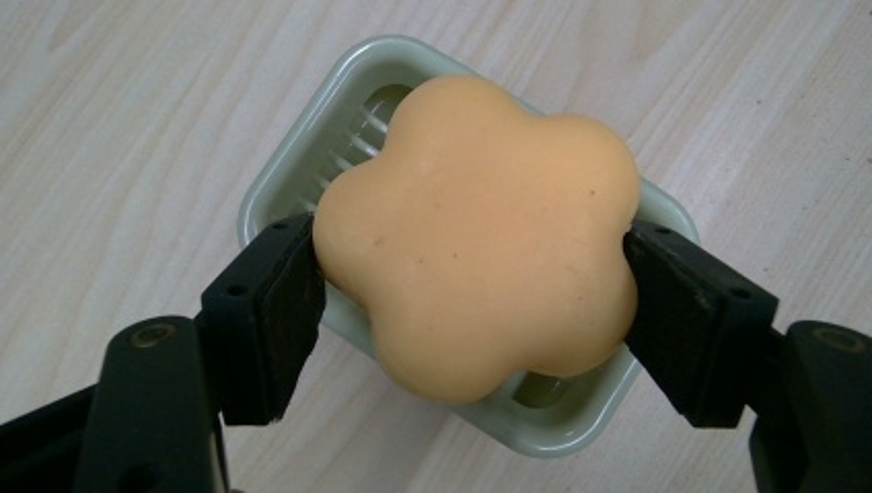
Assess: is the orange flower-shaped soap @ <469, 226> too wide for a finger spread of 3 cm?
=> Yes.
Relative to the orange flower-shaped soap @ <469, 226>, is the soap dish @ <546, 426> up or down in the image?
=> Down.
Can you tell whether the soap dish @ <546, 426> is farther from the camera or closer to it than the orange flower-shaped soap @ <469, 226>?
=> Farther.
